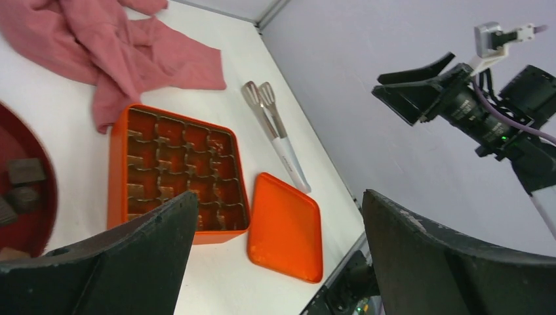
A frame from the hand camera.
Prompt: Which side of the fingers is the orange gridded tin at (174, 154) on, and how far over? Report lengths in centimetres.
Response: left by 15.5 centimeters

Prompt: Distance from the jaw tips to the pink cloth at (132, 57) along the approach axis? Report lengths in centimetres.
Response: 32.7 centimeters

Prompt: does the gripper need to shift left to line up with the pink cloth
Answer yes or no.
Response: yes

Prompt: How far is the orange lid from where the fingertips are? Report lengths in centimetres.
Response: 41.6 centimeters

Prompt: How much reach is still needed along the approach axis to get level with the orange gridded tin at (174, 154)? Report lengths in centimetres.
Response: 18.9 centimeters

